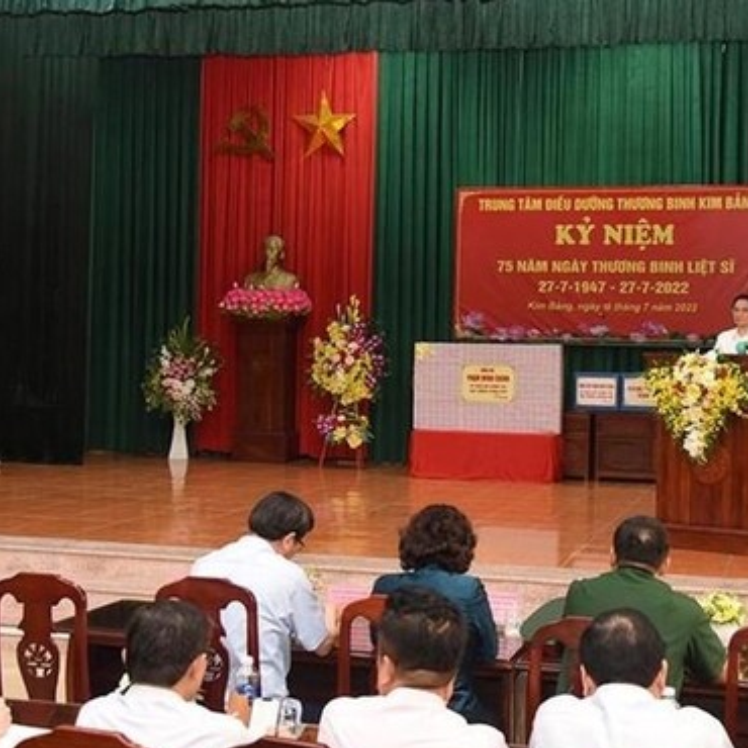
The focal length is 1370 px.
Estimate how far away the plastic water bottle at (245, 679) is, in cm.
331.4
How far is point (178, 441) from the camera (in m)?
12.04
